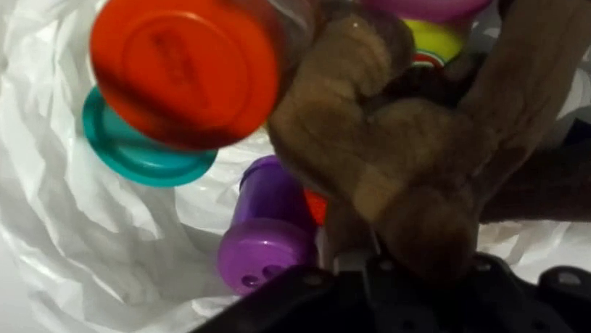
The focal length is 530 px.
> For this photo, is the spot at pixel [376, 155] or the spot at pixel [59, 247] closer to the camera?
spot at pixel [376, 155]
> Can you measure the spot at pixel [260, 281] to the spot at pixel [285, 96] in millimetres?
123
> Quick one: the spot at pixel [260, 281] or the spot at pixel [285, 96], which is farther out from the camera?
spot at pixel [260, 281]
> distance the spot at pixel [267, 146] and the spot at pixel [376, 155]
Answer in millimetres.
131
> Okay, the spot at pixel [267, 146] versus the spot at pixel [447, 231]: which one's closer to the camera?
spot at pixel [447, 231]
